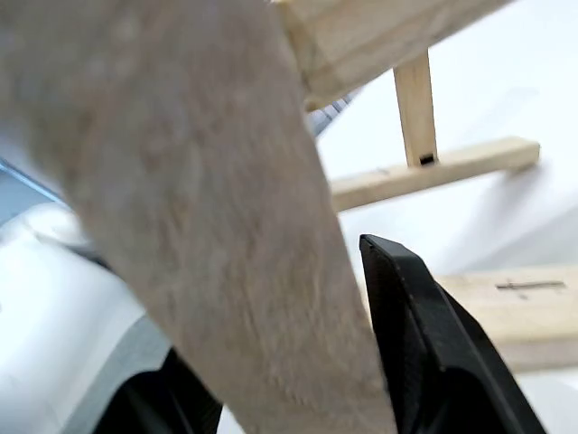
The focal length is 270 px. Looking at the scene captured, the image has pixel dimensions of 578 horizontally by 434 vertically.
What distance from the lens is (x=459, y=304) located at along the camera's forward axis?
0.065 metres

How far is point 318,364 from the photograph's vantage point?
0.060 meters

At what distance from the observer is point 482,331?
0.201 ft

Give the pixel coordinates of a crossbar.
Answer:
(433, 173)

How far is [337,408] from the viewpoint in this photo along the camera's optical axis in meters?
0.064

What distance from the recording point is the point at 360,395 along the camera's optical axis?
0.062 metres

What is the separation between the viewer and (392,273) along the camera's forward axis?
0.067 m

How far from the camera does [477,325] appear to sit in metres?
0.061

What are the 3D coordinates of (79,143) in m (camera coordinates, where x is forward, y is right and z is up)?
(0.069, -0.055, 0.022)

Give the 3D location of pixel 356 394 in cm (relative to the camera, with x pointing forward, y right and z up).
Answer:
(6.2, 1.3, -3.7)

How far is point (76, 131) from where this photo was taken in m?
0.069
